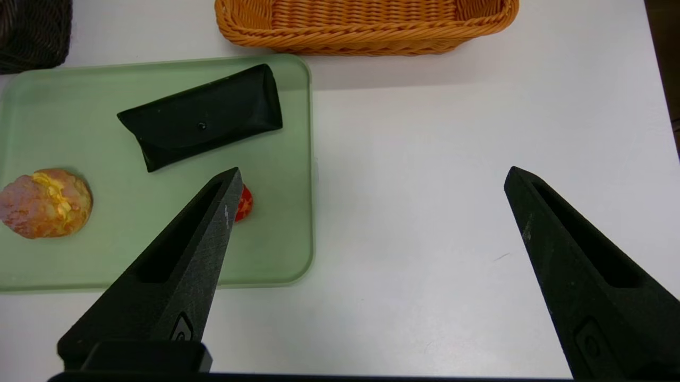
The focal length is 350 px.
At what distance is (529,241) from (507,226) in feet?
0.970

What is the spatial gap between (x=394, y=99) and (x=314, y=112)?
0.097 meters

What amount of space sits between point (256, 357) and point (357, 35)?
1.118 ft

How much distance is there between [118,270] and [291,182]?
21.7 cm

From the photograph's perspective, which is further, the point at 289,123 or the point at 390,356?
the point at 289,123

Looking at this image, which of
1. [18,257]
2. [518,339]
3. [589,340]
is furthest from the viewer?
[18,257]

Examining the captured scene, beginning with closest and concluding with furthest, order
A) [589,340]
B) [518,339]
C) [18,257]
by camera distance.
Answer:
1. [589,340]
2. [518,339]
3. [18,257]

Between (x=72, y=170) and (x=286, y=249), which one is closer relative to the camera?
(x=286, y=249)

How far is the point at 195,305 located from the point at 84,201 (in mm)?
395

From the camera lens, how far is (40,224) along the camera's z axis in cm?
35.1

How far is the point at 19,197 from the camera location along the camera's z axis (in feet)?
1.126

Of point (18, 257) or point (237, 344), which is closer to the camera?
point (237, 344)

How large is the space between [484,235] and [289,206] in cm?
21.5

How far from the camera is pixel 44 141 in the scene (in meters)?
0.417

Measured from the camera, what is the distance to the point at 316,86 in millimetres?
417

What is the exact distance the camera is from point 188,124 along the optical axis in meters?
0.378

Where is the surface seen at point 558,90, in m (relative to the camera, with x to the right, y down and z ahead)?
(0.253, -0.120, 0.402)

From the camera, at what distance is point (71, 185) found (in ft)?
1.225

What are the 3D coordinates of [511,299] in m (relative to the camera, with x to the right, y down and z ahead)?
(0.176, 0.111, 0.357)

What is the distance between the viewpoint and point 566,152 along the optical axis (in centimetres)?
38.6

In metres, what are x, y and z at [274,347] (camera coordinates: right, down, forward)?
(-0.072, 0.162, 0.360)

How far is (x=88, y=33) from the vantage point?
17.60 inches

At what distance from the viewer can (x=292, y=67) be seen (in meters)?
0.418
